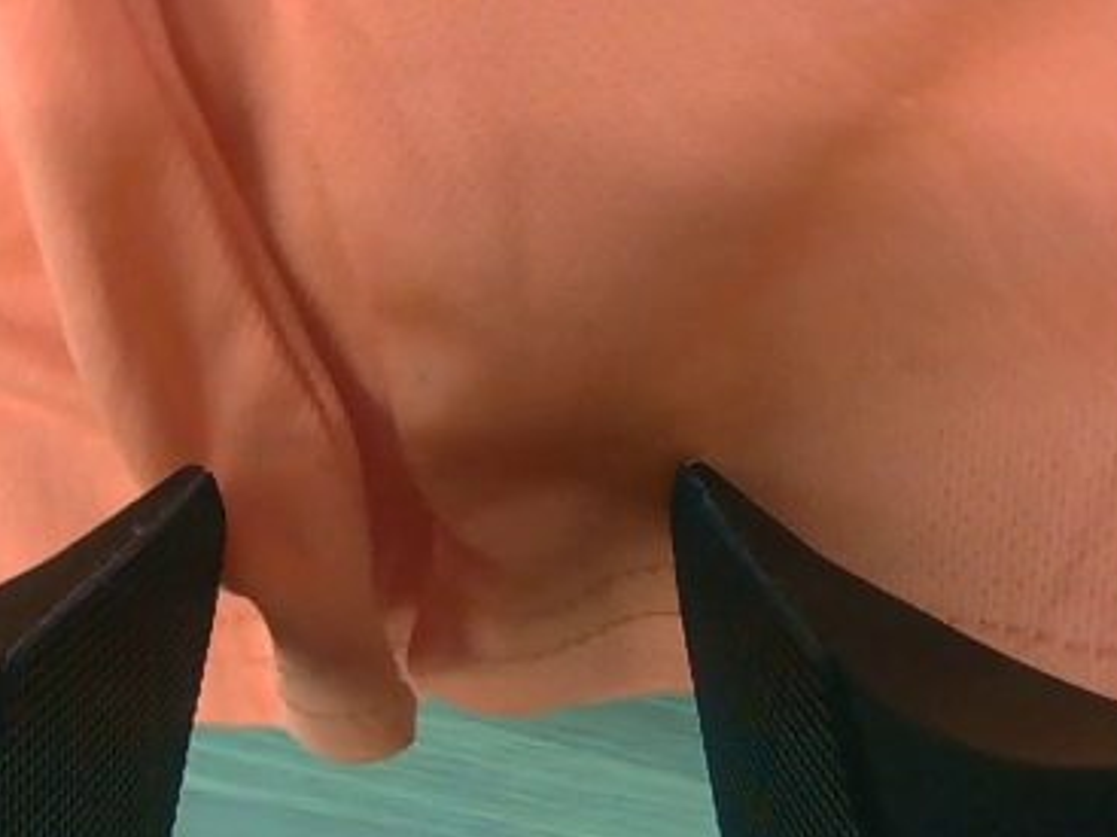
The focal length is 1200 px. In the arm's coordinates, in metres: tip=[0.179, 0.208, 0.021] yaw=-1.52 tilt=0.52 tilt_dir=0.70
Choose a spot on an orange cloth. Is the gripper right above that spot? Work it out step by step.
Orange cloth: at (442, 71)
Where the gripper would land: (458, 468)
Gap right in the picture ≈ 0.000 m
Gap up in the picture ≈ 0.052 m
Picture right, in the arm's axes = (cos(yaw), sin(yaw)) = (cos(-1.52), sin(-1.52)) = (0.051, -0.999)
Picture up, in the arm's axes = (-sin(yaw), cos(yaw)) = (0.999, 0.051)
Move = gap right × picture right + gap up × picture up = 0.000 × (0.051, -0.999) + 0.052 × (0.999, 0.051) = (0.052, 0.003) m
Goal = tip + move = (0.179, 0.208) + (0.052, 0.003) = (0.231, 0.211) m
Length of the move = √(0.052² + 0.003²) = 0.052 m
Lined up (within 0.02 m)? 0.052 ≥ 0.02, so no
